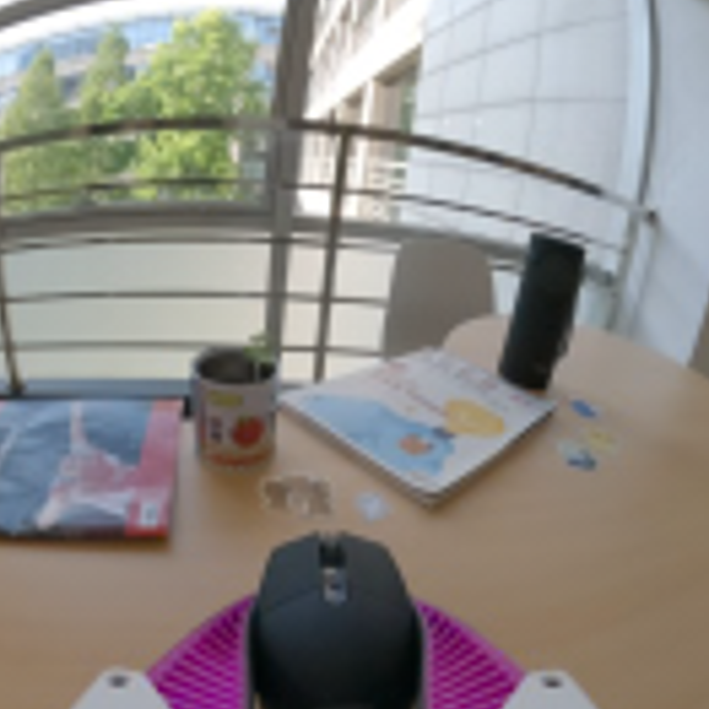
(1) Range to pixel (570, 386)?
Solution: 67.2 centimeters
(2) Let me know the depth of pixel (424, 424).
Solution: 48.3 centimeters
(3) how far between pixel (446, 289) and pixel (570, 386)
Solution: 74.6 centimeters
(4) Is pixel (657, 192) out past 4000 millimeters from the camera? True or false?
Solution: False
